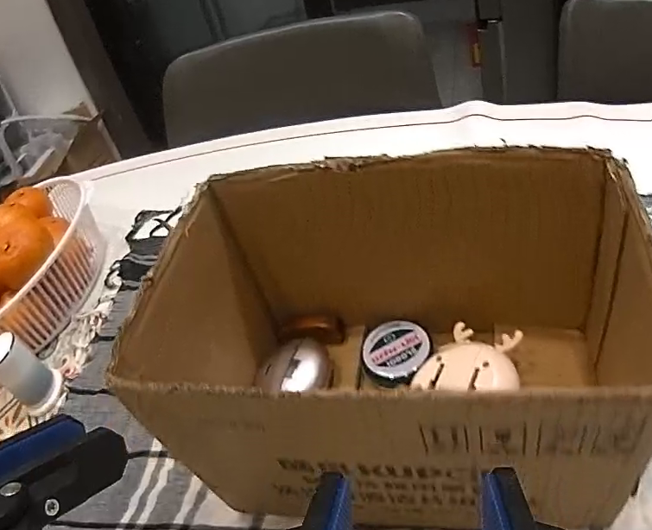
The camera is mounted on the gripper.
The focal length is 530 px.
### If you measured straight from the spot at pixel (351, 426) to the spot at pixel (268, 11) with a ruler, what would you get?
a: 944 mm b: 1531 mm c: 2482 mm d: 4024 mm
b: 1531 mm

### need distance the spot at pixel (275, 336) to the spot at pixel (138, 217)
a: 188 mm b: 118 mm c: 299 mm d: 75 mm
c: 299 mm

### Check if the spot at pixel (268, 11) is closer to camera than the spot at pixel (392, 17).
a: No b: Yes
a: No

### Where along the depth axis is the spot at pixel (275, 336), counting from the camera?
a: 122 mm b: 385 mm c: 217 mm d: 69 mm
b: 385 mm

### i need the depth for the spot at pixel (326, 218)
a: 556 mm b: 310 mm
b: 310 mm

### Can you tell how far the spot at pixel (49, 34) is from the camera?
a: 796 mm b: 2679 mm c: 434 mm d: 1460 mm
d: 1460 mm

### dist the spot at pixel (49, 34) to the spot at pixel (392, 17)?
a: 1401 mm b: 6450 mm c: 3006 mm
a: 1401 mm

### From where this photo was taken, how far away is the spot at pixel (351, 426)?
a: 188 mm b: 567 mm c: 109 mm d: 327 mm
a: 188 mm

